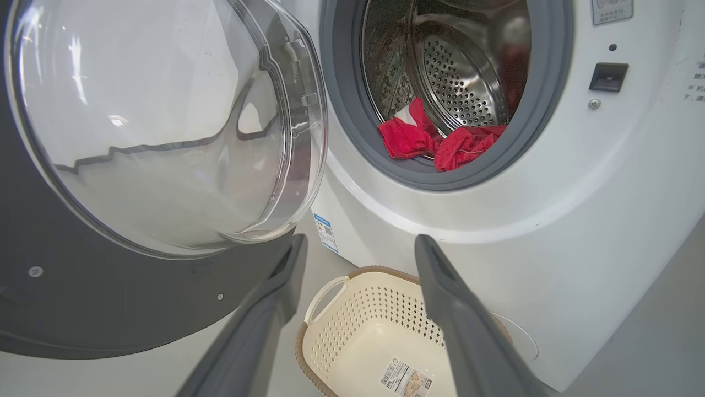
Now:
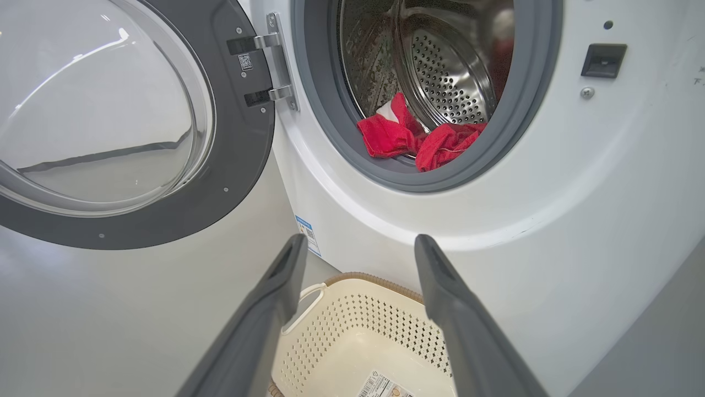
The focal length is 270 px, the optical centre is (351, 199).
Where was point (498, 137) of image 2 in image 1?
[514, 141]
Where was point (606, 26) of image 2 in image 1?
[610, 48]
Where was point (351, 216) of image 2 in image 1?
[371, 213]
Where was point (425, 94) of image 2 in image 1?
[436, 96]
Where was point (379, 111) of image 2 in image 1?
[397, 115]
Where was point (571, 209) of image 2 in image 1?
[580, 205]
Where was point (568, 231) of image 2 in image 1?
[577, 224]
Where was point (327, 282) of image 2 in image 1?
[350, 275]
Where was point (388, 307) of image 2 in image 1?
[406, 299]
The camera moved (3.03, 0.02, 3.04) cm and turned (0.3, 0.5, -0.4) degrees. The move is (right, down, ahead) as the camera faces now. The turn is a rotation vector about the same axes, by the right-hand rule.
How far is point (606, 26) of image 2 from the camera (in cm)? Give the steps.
Same point in image 1: (610, 48)
Lens distortion: too large to triangulate
Depth by eye ≈ 15.8 cm
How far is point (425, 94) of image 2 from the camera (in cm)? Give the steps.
Same point in image 1: (436, 96)
Lens distortion: small
Without the rotation = (436, 96) rotated by (-0.3, -0.5, 0.4) degrees = (434, 98)
Parallax in x = 434 - 425 = 9 px, too small to triangulate
Depth by eye ≈ 56.8 cm
